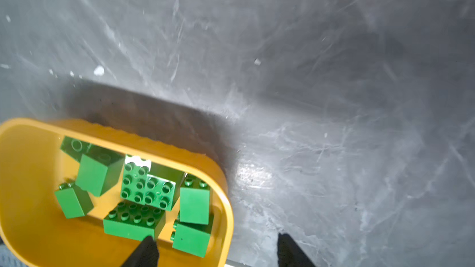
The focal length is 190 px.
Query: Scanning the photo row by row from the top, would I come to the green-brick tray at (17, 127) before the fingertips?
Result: Yes.
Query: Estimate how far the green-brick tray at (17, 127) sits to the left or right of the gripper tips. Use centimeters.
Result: Left by 18.4 centimeters.
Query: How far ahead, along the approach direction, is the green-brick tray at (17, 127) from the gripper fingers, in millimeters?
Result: 105 millimeters.
